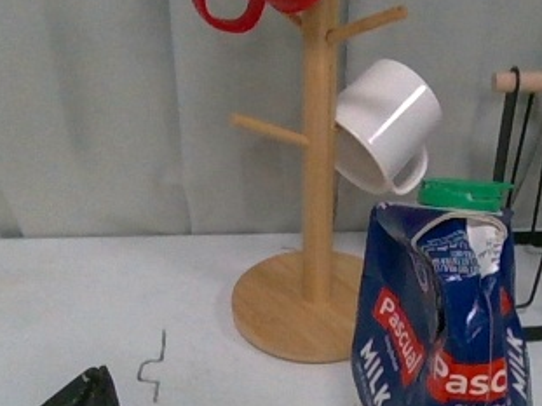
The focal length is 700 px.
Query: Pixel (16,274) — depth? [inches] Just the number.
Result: 22.7
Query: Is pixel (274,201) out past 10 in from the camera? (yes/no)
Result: yes
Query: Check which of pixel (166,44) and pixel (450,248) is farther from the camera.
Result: pixel (166,44)
